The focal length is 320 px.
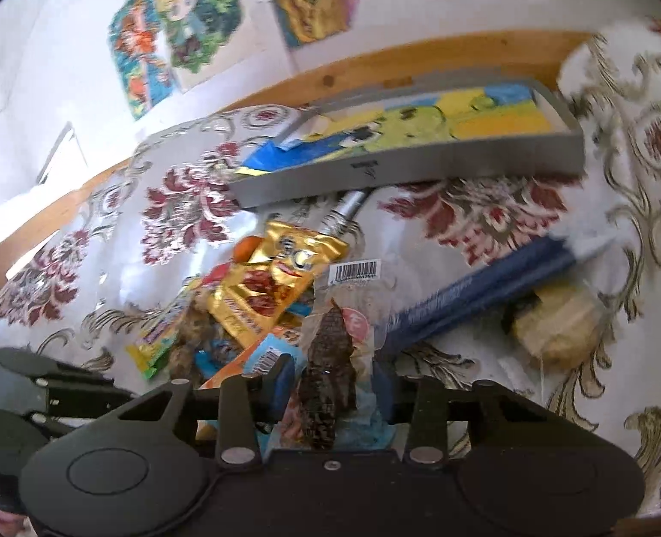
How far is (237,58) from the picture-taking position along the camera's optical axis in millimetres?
550

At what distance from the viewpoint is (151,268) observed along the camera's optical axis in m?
0.33

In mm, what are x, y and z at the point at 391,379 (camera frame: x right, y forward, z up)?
(21, 103, -37)

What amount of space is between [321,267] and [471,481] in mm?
188

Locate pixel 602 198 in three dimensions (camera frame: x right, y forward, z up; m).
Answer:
(0.186, 0.157, 0.051)

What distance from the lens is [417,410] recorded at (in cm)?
7.4

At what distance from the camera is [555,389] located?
0.12m

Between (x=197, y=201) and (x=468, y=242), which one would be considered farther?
(x=197, y=201)

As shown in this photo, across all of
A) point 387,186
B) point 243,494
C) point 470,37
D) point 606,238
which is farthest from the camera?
point 470,37

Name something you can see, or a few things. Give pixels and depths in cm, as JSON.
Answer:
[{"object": "dark dried strip", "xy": [329, 376], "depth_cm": 13.0}]

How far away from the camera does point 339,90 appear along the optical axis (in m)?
0.47

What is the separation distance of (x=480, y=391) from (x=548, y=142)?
0.20 meters

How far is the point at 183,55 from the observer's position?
0.58 metres

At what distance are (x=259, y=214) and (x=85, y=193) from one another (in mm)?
440

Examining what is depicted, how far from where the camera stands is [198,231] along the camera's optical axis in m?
0.35

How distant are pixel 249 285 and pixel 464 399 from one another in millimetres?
181

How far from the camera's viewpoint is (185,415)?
0.07 meters

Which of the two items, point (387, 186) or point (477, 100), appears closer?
point (387, 186)
